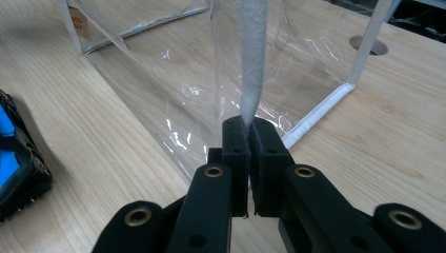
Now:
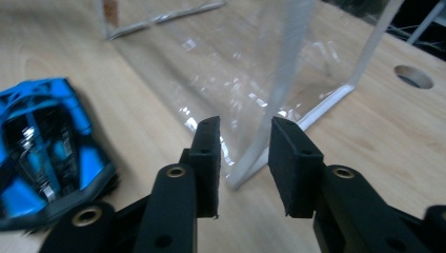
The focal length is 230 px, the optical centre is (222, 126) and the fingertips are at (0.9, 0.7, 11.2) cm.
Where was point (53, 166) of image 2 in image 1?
out of view
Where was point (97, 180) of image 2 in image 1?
[7, 180]
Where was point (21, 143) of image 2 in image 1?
out of view
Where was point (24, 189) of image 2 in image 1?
out of view
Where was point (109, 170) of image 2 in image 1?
[25, 169]
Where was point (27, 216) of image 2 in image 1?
out of view
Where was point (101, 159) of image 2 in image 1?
[17, 161]
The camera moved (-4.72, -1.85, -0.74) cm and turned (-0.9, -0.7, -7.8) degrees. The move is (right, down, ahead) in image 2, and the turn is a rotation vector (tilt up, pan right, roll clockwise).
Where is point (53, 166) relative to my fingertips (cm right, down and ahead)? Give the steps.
Match in image 1: out of view, so can't triangulate
Depth by eye ≈ 14.7 cm
Right of the camera ≈ -11.0 cm
Down from the camera ≈ 2.6 cm
From the fingertips = (right, down, depth) - fingertips = (-11.0, 2.6, 14.7) - (0.9, 0.7, 11.2) = (-11.9, 1.9, 3.5) cm
Would closing now pinch that exact spot? no
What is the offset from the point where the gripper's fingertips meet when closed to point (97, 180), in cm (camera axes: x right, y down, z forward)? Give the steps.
Match in image 1: (7, 180)
Lens distortion: small
With the camera's turn undone = (7, 180) rotated by (0.9, 0.7, 7.8) degrees = (8, 147)
Shift in x = 8 - 97 = -89 px
Pixels from centre = 8 - 222 = -214 px
Depth = (focal length × move right - pixels from centre × move ahead) / shift = (230 × (-4.72) - (-214) × (-0.74)) / (-89) = (-1085.6 - 158.36) / (-89) = -1243.96 / (-89) = 14.0 cm
Right of the camera = (x - centre x) × depth / focal length = (97 - 222) × 14.0 / 230 = -7.6 cm
Down from the camera = (y - centre y) × depth / focal length = (180 - 126) × 14.0 / 230 = 3.3 cm
From the fingertips = (right, down, depth) - fingertips = (-7.6, 3.3, 14.0) - (0.9, 0.7, 11.2) = (-8.5, 2.6, 2.8) cm
Would closing now pinch that exact spot? no
